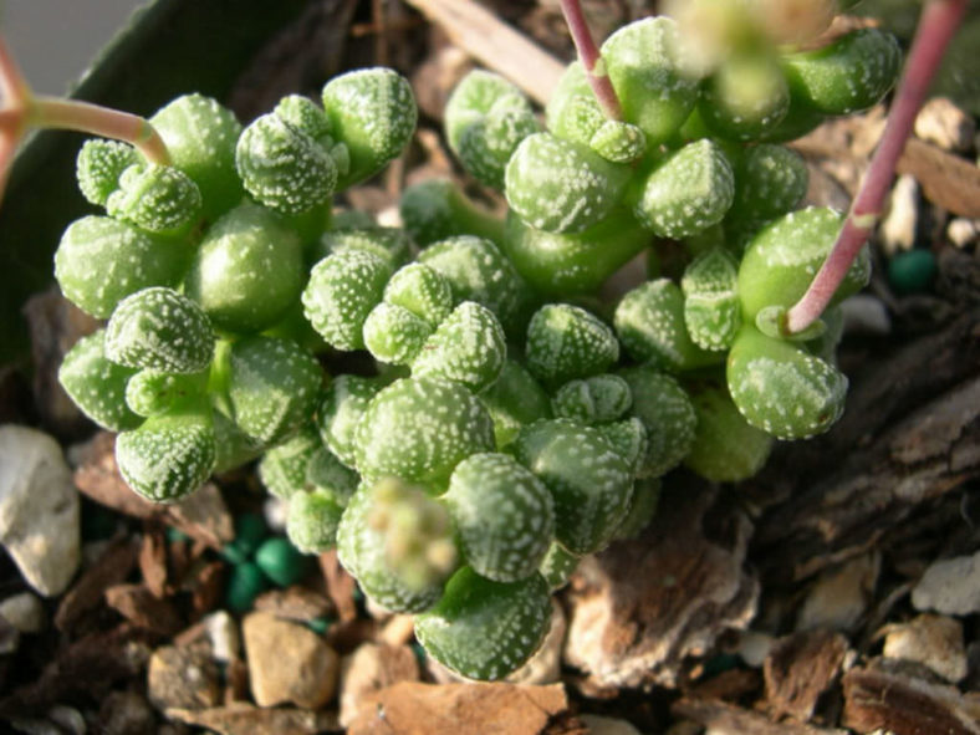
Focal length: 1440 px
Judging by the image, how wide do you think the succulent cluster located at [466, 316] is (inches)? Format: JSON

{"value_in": 2.5}

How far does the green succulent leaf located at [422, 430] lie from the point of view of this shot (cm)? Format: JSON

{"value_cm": 10.0}

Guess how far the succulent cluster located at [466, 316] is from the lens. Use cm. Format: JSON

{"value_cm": 10.7}

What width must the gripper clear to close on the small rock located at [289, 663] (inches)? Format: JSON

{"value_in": 0.3}

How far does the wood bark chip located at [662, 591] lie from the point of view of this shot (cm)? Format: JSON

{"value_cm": 12.9}

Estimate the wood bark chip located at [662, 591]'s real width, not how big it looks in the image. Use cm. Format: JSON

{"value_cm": 1.2}

